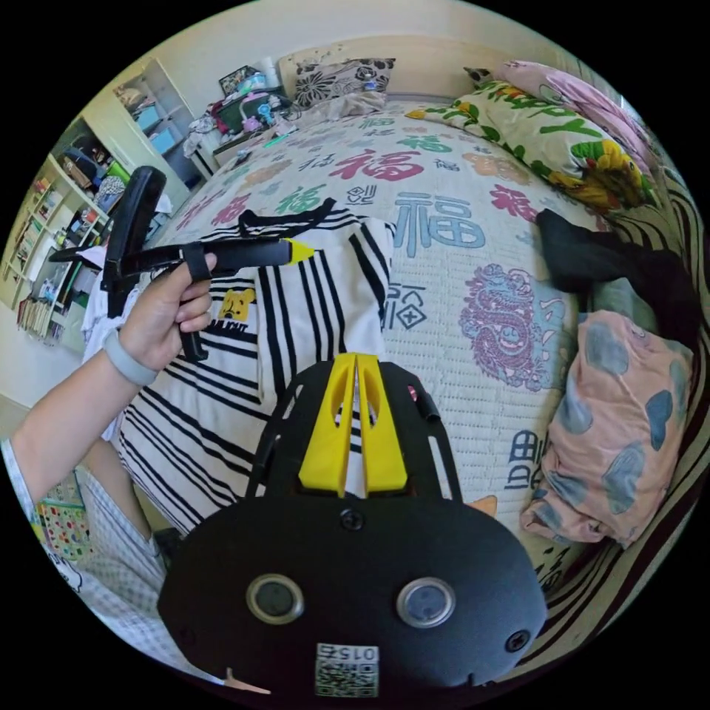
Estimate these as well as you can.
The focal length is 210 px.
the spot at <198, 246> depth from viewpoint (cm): 13.4
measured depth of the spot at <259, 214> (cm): 31.6
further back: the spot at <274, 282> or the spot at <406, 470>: spot at <274, 282>
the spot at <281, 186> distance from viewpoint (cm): 33.9
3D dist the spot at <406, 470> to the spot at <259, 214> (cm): 45.0
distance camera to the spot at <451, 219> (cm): 22.5
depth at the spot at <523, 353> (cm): 16.8
